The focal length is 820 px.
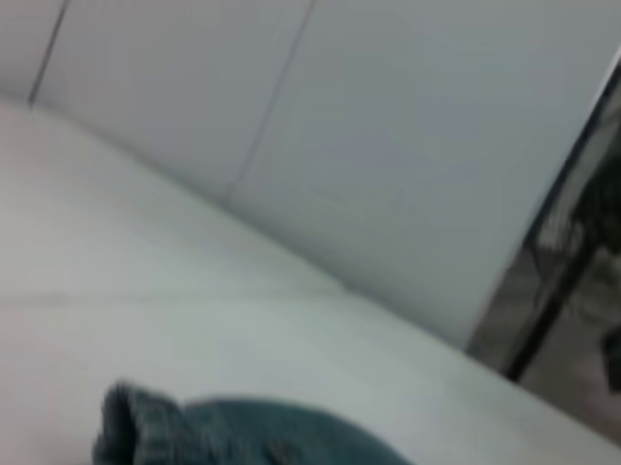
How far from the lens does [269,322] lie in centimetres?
72.8

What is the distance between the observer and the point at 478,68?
3.178ft

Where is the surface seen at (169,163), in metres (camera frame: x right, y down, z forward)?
(-0.197, -0.096, 1.150)

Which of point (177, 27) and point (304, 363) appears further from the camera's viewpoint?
point (177, 27)

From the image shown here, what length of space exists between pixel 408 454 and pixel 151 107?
2.393ft

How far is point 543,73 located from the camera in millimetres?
941

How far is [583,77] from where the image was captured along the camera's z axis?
3.041 ft

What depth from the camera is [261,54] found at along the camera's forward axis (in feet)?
3.568

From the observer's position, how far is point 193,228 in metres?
0.928

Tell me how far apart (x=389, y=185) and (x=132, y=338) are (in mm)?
507

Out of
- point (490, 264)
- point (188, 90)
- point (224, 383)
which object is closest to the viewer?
point (224, 383)

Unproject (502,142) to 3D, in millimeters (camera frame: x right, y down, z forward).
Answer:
(222, -104, 957)

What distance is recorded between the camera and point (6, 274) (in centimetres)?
58.5

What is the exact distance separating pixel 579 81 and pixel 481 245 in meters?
0.212

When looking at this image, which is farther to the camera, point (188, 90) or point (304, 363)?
point (188, 90)

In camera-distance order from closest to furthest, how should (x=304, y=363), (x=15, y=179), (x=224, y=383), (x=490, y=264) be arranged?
(x=224, y=383)
(x=304, y=363)
(x=15, y=179)
(x=490, y=264)

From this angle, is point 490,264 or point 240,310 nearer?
point 240,310

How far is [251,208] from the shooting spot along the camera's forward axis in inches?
43.02

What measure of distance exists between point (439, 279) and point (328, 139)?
0.742 feet

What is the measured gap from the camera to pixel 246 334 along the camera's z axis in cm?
67.3

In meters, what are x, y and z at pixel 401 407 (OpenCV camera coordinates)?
(0.074, 0.143, 0.666)

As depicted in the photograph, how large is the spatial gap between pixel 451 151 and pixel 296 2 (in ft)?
0.942

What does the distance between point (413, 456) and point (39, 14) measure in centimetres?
87.8
